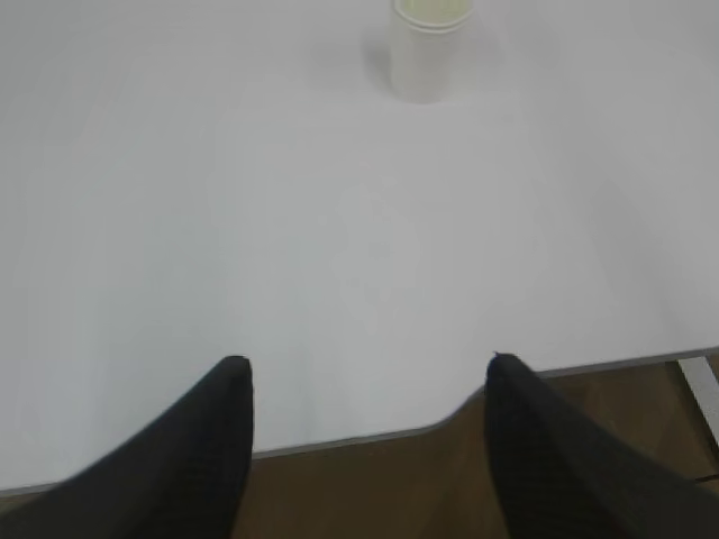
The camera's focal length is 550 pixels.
nearer the camera, the spot at pixel (282, 437) or the spot at pixel (536, 307):
the spot at pixel (282, 437)
which nearer the spot at pixel (604, 153) vs the spot at pixel (464, 348):
the spot at pixel (464, 348)
lens-to-spot at pixel (672, 320) distance:
37.6 cm
the spot at pixel (106, 250) depth value:
38.5 cm
Euclidean distance the spot at pixel (536, 307) to the spot at pixel (464, 348):
6.1 cm
point-to-point distance the spot at pixel (672, 320)–the spot at pixel (106, 250):
38.9 cm
the spot at pixel (256, 274) depth estimate:
38.0 cm
